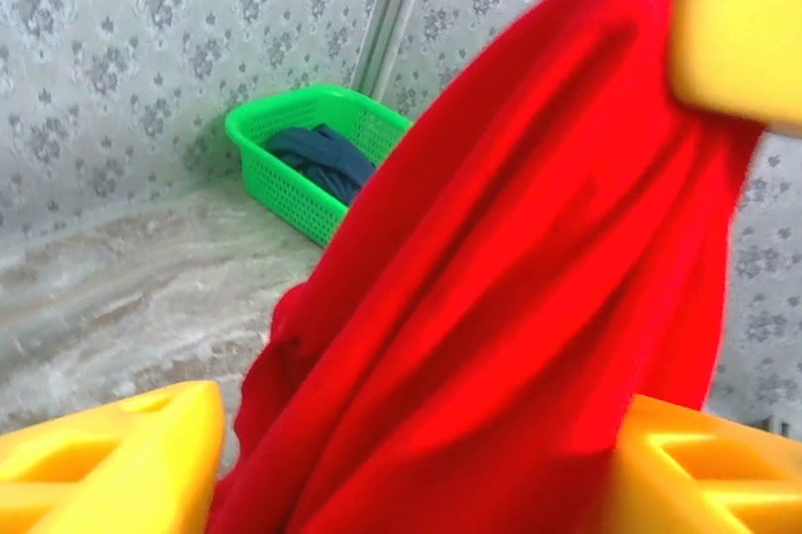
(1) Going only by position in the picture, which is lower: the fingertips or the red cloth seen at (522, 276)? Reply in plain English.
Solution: The fingertips are lower in the picture.
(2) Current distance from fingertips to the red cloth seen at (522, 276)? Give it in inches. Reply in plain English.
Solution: Straight-line range from the fingertips to the red cloth: 1.5 inches.
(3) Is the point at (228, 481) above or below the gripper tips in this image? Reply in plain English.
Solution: The point at (228, 481) appears below the gripper tips in the image.
